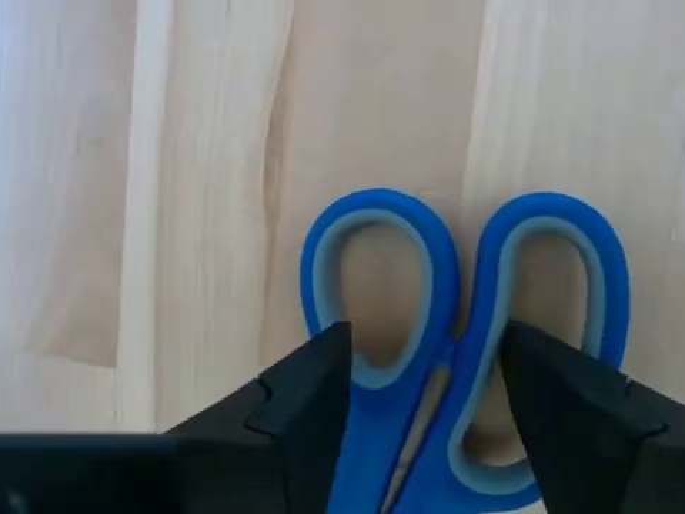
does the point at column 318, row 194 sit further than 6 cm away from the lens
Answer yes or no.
yes
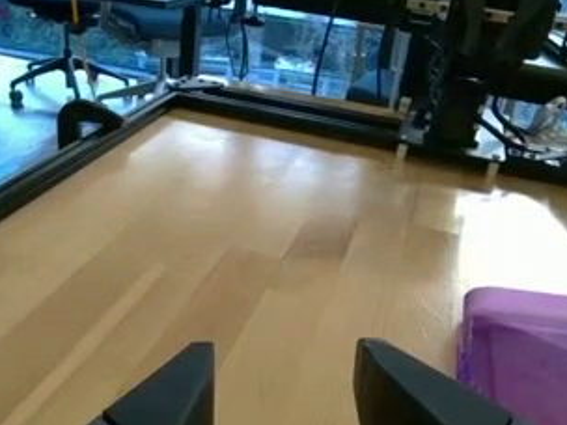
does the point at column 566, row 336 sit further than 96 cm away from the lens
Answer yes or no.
no
